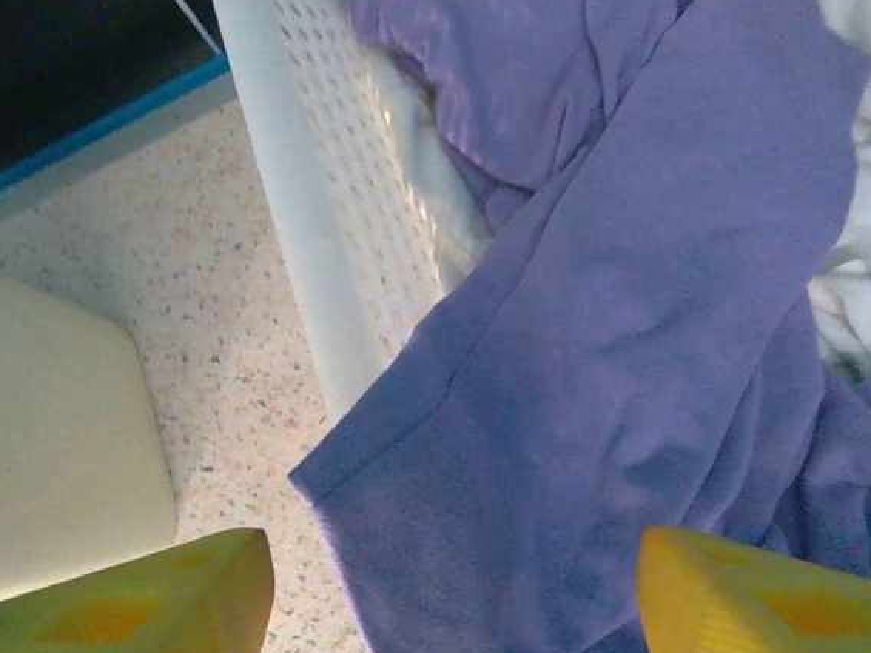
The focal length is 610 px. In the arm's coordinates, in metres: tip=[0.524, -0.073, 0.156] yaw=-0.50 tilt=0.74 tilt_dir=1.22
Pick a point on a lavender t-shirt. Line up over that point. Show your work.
Lavender t-shirt: at (643, 313)
Going straight down, the gripper lands at: (479, 541)
Offset right in the image: about 0.046 m
Offset up in the image: about 0.062 m
Image right, in the arm's axes = (cos(yaw), sin(yaw)) = (cos(-0.50), sin(-0.50)) = (0.878, -0.479)
Image up, in the arm's axes = (-sin(yaw), cos(yaw)) = (0.479, 0.878)
Move = offset right * image right + offset up * image up = 0.046 * (0.878, -0.479) + 0.062 * (0.479, 0.878) = (0.070, 0.032) m
Goal = tip + move = (0.524, -0.073) + (0.070, 0.032) = (0.594, -0.041) m
Distance to move = sqrt(0.070^2 + 0.032^2) = 0.077 m
Lined up before moving (within 0.02 m)? 0.077 >= 0.02, so no
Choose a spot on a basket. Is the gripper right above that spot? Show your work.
Basket: at (296, 221)
Going straight down, the gripper lands at: (479, 541)
Offset right in the image: about -0.043 m
Offset up in the image: about 0.076 m
Image right, in the arm's axes = (cos(yaw), sin(yaw)) = (cos(-0.50), sin(-0.50)) = (0.878, -0.479)
Image up, in the arm's axes = (-sin(yaw), cos(yaw)) = (0.479, 0.878)
Move = offset right * image right + offset up * image up = -0.043 * (0.878, -0.479) + 0.076 * (0.479, 0.878) = (-0.001, 0.087) m
Goal = tip + move = (0.524, -0.073) + (-0.001, 0.087) = (0.523, 0.014) m
Distance to move = sqrt((-0.001)^2 + 0.087^2) = 0.087 m
Lined up (within 0.02 m)? 0.087 >= 0.02, so no
